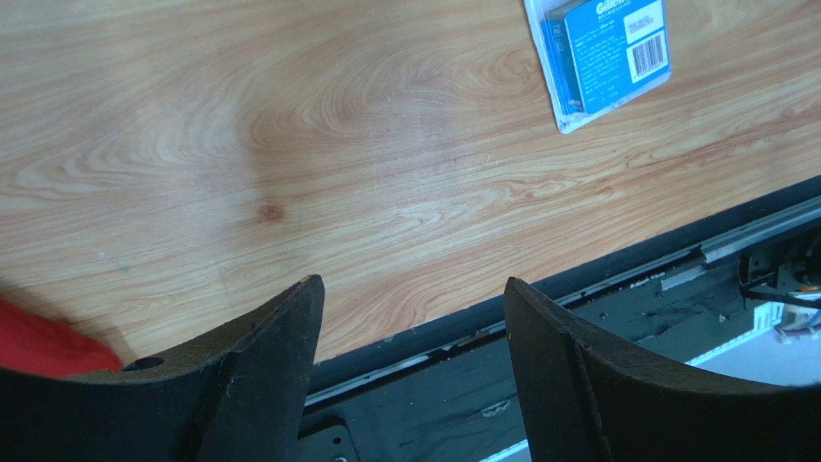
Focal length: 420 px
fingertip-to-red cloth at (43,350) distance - 0.210 meters
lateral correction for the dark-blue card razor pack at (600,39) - right
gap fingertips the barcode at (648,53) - 0.261 meters
